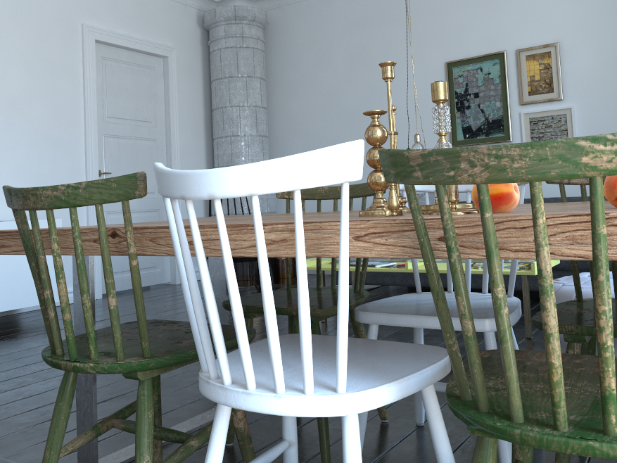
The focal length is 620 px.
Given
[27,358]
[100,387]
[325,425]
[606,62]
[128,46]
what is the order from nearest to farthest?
1. [325,425]
2. [100,387]
3. [27,358]
4. [606,62]
5. [128,46]

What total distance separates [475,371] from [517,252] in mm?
177

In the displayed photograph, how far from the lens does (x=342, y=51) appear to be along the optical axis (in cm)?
636

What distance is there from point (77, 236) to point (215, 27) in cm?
567

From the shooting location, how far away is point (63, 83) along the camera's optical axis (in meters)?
5.24

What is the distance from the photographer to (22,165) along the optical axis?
4938mm

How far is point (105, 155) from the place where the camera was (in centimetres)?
570

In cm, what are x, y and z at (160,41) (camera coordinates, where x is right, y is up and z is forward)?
(-153, 196, 619)

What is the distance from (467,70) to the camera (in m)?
5.66

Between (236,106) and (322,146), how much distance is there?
1010 millimetres

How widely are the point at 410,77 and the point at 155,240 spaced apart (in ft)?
16.7

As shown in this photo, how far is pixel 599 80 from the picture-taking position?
5086mm

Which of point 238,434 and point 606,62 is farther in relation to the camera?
point 606,62

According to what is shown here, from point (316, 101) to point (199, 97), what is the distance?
1293 mm

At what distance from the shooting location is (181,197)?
41.0 inches

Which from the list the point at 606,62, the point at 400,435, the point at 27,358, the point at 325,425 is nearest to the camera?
the point at 325,425

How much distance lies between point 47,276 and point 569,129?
486 cm

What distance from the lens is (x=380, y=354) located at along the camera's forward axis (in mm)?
1276

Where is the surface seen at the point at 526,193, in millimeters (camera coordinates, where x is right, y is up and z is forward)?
(1909, 334, 5472)

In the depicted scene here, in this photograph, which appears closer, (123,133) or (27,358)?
(27,358)

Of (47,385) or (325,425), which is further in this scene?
(47,385)

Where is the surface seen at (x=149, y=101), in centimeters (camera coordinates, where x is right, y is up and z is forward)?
(-161, 131, 614)

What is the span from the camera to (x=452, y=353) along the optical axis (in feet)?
3.12
